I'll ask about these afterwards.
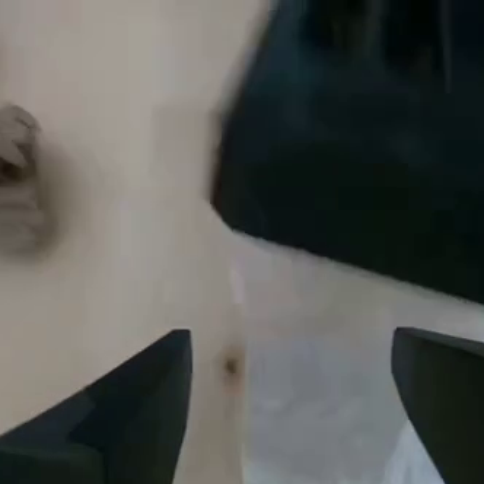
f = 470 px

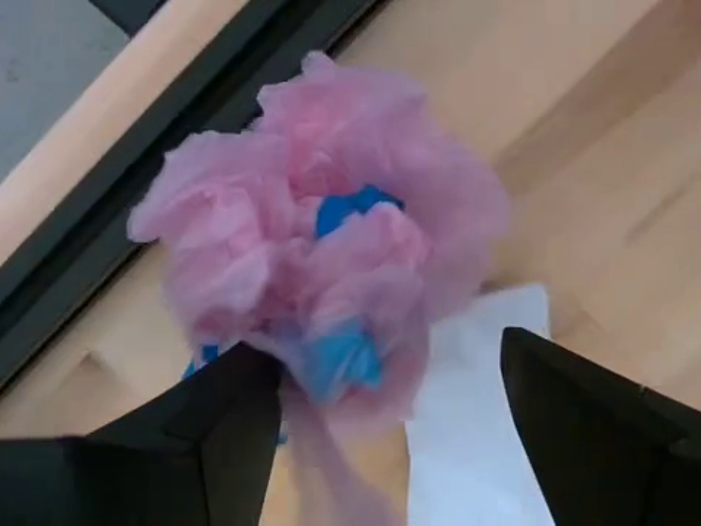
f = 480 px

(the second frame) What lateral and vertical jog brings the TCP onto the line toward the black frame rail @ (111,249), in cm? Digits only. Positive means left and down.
(8.0, -1.6)
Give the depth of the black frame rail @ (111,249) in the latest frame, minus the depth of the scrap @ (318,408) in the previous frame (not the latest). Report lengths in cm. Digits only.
-3.5
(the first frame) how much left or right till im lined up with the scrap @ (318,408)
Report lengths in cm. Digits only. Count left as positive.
-1.5
